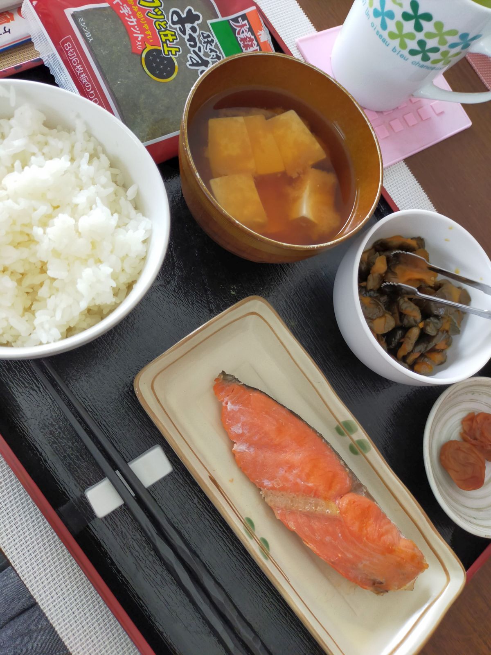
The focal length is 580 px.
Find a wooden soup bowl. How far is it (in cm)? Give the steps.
Location: (320, 103)
Edge pixels: (271, 260), (289, 56)
Span in pixels = √((289 − 271)² + (260 − 56)²) = 205 px
Physical span ≈ 10.4 cm
Distance from the camera = focal length × physical span ÷ span in pixels = 580 × 10.4 ÷ 205 = 29.4 cm
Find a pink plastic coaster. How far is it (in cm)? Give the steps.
Location: (399, 120)
Edge pixels: (298, 41), (442, 140)
Span in pixels = √((442 − 298)² + (140 − 41)²) = 175 px
Physical span ≈ 10.9 cm
Distance from the camera = focal length × physical span ÷ span in pixels = 580 × 10.9 ÷ 175 = 36.1 cm
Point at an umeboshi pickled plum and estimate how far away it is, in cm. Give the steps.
Location: (463, 464)
Edge pixels: (447, 441), (480, 487)
Span in pixels = √((480 − 447)² + (487 − 441)²) = 57 px
Physical span ≈ 3.3 cm
Distance from the camera = focal length × physical span ÷ span in pixels = 580 × 3.3 ÷ 57 = 33.6 cm
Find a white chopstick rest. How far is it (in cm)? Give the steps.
Location: (142, 471)
Edge pixels: (91, 506), (165, 456)
Span in pixels = √((165 − 91)² + (506 − 456)²) = 89 px
Physical span ≈ 4.5 cm
Distance from the camera = focal length × physical span ÷ span in pixels = 580 × 4.5 ÷ 89 = 29.3 cm
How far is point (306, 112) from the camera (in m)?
0.31
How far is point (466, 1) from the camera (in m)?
0.26
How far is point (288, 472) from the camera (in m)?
0.31
